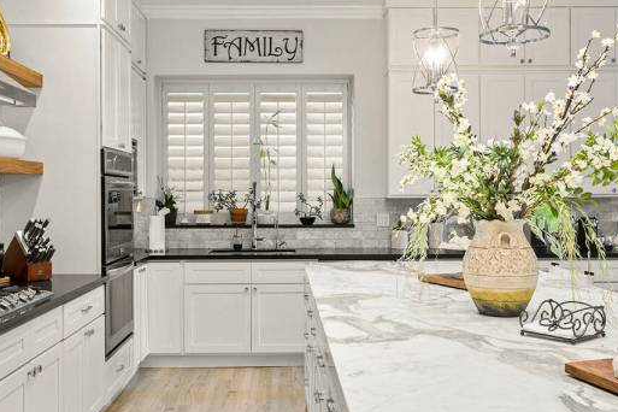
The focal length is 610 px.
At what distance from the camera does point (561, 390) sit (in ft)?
4.09

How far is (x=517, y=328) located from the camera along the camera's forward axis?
6.02 ft

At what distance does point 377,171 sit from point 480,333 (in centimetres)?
357

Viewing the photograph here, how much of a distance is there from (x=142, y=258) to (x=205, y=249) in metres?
0.73

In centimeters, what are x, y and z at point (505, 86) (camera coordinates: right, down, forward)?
(159, -97, 502)

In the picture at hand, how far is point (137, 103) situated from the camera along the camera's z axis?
15.9 feet

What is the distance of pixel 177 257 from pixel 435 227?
82.3 inches

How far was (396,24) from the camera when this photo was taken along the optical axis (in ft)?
16.4

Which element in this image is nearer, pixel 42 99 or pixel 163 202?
pixel 42 99

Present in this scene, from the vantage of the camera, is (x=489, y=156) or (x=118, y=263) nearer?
(x=489, y=156)

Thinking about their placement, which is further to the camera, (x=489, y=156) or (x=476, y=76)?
(x=476, y=76)

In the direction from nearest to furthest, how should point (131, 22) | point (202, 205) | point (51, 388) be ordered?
point (51, 388) → point (131, 22) → point (202, 205)

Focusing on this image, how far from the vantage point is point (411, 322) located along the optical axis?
1914 millimetres

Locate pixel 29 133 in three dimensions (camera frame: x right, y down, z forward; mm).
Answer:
(-1666, -434, 3628)

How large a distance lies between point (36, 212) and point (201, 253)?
1444mm

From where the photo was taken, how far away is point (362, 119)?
17.2ft

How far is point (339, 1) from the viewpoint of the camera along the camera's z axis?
5.05 meters

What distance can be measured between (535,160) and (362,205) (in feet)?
11.2

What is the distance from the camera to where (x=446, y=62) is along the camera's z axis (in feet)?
9.89

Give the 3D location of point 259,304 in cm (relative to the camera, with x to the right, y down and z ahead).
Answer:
(-38, 75, 466)

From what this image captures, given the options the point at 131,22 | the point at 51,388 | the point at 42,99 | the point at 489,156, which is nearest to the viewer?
the point at 489,156

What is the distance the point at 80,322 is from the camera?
3095 millimetres

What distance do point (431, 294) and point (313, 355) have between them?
2.25ft
